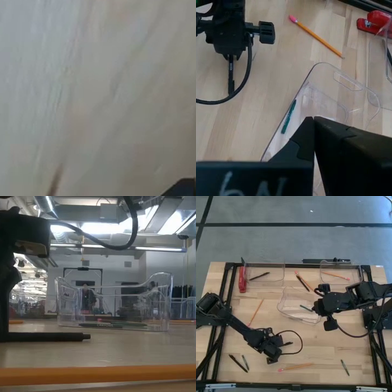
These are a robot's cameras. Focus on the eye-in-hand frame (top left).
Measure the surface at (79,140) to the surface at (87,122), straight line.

0.005 metres.

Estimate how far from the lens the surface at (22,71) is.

0.108 metres.

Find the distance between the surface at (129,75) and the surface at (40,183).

0.035 metres.

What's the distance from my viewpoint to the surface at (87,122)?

0.104 metres.

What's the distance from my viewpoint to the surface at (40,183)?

0.106 metres.

